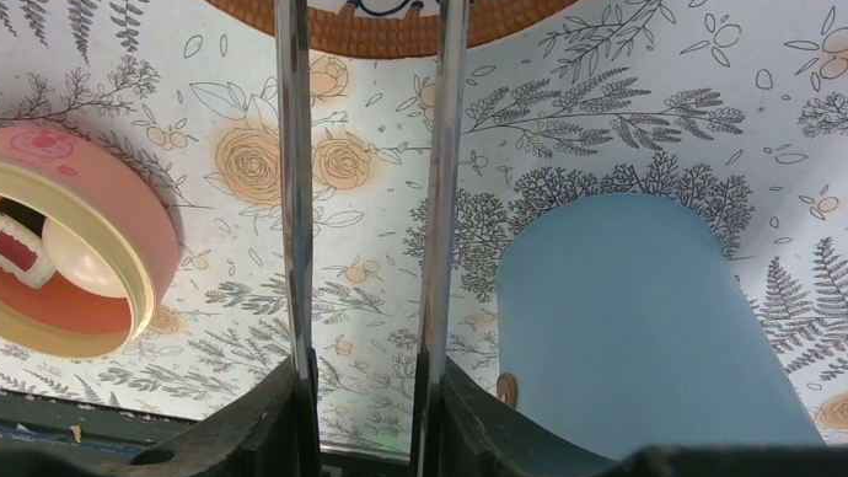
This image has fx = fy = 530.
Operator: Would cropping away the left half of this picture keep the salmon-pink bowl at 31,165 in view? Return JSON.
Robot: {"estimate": "no"}
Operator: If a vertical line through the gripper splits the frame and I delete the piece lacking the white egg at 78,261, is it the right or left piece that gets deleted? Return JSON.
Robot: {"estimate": "right"}
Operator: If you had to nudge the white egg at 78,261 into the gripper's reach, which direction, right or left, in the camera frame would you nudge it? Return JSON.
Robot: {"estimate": "right"}
